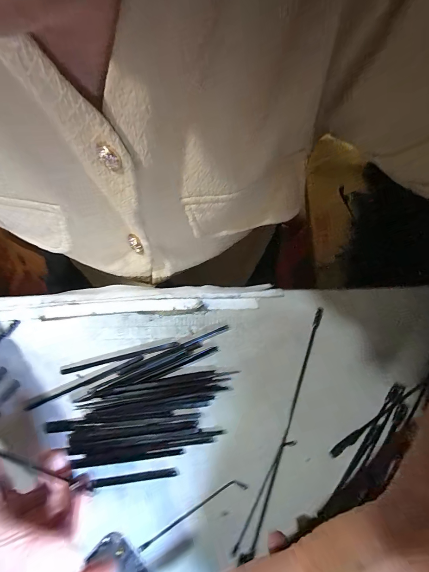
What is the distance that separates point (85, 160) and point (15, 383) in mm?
190

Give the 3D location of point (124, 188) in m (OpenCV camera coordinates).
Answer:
(-0.063, -0.068, 0.193)

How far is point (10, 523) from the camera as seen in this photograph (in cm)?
13.8

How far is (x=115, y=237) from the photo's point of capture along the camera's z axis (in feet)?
0.78

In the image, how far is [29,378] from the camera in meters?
0.23

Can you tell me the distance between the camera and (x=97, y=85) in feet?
0.54

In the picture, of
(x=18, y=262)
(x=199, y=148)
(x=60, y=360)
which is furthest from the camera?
(x=18, y=262)

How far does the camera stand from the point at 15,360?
23.8 centimetres

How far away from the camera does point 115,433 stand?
0.712 ft

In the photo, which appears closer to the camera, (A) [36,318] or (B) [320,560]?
(B) [320,560]

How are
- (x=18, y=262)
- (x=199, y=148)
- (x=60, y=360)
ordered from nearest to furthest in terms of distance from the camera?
(x=199, y=148) → (x=60, y=360) → (x=18, y=262)

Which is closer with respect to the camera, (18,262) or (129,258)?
(129,258)

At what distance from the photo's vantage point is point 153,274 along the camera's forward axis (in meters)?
0.26

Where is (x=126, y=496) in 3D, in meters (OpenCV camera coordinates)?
(-0.065, 0.156, 0.205)

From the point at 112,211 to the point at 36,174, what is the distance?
0.05 metres

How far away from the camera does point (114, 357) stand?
0.769 feet

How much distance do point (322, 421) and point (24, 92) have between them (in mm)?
292

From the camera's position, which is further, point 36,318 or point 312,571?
point 36,318

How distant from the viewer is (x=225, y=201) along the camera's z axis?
0.668 ft

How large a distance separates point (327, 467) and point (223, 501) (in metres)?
0.08

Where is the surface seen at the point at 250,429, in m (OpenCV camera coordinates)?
(0.028, 0.112, 0.216)

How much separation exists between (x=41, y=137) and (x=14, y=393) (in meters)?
0.20

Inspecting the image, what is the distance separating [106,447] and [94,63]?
257mm
